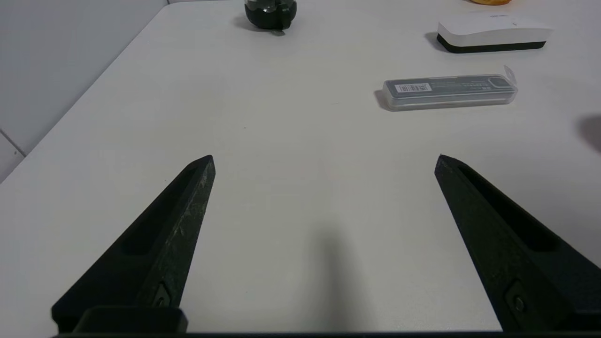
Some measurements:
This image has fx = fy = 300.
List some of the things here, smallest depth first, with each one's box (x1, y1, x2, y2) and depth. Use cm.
clear plastic case: [382, 74, 517, 110], 28.7 cm
white whiteboard eraser: [437, 12, 553, 53], 35.0 cm

